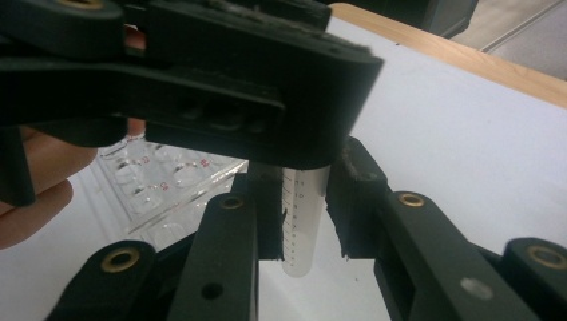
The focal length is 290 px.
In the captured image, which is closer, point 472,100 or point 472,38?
point 472,100

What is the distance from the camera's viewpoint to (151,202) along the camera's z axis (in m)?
0.15

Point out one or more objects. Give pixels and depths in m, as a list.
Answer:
- graduated tube (304, 221): 0.111 m

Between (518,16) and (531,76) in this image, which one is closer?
(531,76)

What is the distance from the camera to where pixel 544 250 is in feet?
0.22

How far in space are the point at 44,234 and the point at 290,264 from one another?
19.6 centimetres

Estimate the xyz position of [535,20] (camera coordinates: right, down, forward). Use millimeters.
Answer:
(1732, -961, 1988)

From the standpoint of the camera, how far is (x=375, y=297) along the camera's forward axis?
17.9 centimetres

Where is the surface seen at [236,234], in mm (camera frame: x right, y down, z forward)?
(-11, 18, 70)

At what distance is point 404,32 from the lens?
17.94 inches

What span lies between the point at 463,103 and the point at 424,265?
30.0 cm

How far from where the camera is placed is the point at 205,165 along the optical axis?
163 millimetres

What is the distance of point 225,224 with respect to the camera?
0.07 meters

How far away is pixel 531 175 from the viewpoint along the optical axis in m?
0.24

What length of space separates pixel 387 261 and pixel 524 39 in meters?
2.41

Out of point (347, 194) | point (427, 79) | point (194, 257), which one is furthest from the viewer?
point (427, 79)

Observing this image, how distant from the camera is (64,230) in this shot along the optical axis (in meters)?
0.21

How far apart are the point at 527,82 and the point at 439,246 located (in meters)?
0.41
